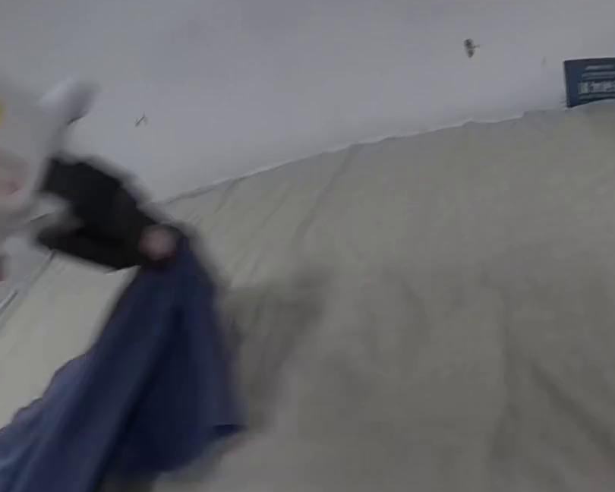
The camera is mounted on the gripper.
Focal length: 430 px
<question>Identify the one closer to the camera: the spot at x=285, y=357 or the spot at x=297, y=150.</question>
<answer>The spot at x=285, y=357</answer>
<question>What's the z-distance of the spot at x=220, y=118 from the camera in centimetres?</question>
<answer>124.6 cm</answer>
<question>Please tell me the depth of the spot at x=425, y=80 as seen from the camera. I need it in centimetres.</question>
<answer>101.4 cm</answer>
<question>what depth is the spot at x=455, y=40 at
I need it in centimetres.</question>
<answer>94.2 cm</answer>
<question>Which one's further back, the spot at x=343, y=143 or the spot at x=321, y=436?</question>
<answer>The spot at x=343, y=143</answer>
<question>Between the spot at x=321, y=436 and the spot at x=425, y=80, how far is it in centimetres?</question>
<answer>95.1 cm</answer>
